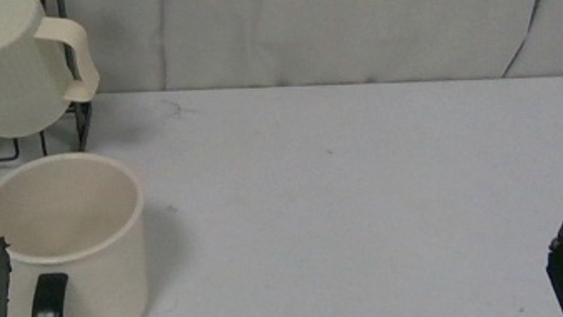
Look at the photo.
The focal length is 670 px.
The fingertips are 26.4 centimetres off the tabletop.
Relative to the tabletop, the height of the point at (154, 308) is 0.0 centimetres.
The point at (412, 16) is 8.2 centimetres above the tabletop.
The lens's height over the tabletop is 33.4 centimetres.
